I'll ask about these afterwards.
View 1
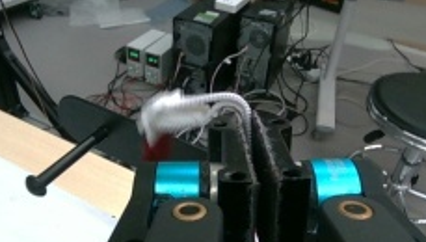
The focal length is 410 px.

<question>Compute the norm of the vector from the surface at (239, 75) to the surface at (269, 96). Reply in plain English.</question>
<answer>Approximately 0.15 m.</answer>
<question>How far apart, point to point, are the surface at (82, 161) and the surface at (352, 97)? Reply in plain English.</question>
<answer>I'd say 1.56 m.</answer>
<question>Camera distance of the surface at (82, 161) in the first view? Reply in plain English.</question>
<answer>Close to 0.44 m.</answer>
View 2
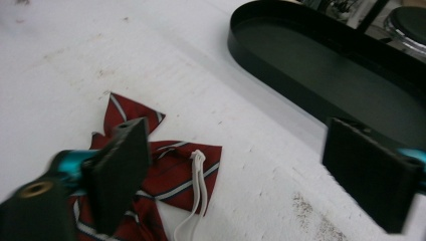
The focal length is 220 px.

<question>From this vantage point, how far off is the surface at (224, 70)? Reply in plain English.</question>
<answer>Around 0.27 m.</answer>
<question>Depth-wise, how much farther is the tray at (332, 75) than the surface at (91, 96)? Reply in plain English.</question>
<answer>It's 0.05 m farther away.</answer>
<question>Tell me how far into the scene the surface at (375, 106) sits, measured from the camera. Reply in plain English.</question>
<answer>Somewhere near 0.26 m.</answer>
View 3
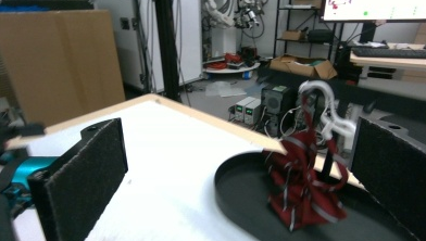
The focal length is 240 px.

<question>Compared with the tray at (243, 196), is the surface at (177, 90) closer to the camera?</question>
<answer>no</answer>
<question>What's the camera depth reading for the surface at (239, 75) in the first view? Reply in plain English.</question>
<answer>That's 1.70 m.</answer>
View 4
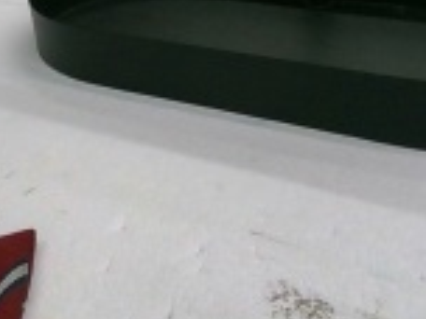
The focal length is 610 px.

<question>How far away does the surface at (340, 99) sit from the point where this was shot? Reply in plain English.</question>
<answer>0.24 m.</answer>
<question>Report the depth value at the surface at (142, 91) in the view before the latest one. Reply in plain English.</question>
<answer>Depth: 2.38 m.</answer>
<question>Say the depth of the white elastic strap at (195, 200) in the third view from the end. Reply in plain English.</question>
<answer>About 0.18 m.</answer>
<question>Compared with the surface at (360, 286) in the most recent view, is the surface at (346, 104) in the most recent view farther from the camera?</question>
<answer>yes</answer>
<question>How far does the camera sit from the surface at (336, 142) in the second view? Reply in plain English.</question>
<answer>Roughly 0.09 m.</answer>
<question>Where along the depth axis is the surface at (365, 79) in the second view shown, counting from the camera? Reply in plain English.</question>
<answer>I'd say 0.29 m.</answer>
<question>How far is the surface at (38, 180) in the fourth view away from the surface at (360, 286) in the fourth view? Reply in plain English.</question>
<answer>Roughly 0.12 m.</answer>
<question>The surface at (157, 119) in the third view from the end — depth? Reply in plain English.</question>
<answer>Its depth is about 0.22 m.</answer>
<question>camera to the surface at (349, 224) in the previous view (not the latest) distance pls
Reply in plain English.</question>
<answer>The depth is 0.33 m.</answer>
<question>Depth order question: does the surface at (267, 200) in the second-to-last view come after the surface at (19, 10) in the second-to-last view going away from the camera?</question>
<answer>no</answer>
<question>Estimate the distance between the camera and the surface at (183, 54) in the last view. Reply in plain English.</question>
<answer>That's 0.26 m.</answer>
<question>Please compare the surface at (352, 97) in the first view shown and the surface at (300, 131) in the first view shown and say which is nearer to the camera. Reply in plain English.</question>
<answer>It's the surface at (300, 131) in the first view shown.</answer>
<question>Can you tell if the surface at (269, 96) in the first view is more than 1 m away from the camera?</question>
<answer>yes</answer>
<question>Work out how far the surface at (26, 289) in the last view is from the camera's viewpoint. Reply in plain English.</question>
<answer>Roughly 0.18 m.</answer>
